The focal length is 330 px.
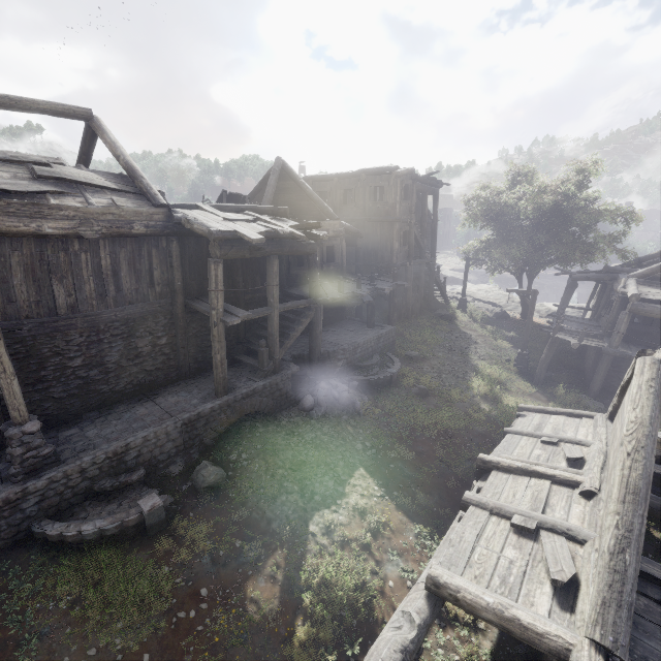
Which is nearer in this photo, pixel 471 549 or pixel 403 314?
pixel 471 549

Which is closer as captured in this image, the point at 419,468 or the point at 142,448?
the point at 142,448

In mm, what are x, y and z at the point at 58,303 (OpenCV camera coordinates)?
(-7224, -727, 8773)

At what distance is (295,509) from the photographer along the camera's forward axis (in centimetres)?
900

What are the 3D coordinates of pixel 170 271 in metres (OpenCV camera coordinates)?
(-5.33, -1.98, 11.05)

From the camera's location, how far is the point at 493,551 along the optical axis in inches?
243

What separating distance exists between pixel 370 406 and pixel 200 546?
7.71 m

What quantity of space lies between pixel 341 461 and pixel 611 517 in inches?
281

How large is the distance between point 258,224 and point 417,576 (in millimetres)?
11153

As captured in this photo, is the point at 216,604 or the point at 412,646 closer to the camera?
the point at 412,646

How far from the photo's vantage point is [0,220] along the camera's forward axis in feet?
25.2

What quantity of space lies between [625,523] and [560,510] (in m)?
2.21

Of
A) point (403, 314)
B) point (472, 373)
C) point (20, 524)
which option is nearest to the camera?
point (20, 524)

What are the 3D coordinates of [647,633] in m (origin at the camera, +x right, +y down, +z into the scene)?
(4.52, 4.33, 4.72)

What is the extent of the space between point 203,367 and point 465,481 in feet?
33.5

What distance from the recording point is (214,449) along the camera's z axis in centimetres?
1034

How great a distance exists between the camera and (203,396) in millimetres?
11008

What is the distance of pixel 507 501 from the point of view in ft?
24.2

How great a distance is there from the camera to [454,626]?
7059 millimetres

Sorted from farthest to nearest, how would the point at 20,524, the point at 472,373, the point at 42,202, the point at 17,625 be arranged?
the point at 472,373 → the point at 42,202 → the point at 20,524 → the point at 17,625

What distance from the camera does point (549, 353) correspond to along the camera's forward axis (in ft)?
57.0

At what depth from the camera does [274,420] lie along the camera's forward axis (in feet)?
39.4

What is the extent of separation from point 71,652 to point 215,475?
3.90 meters
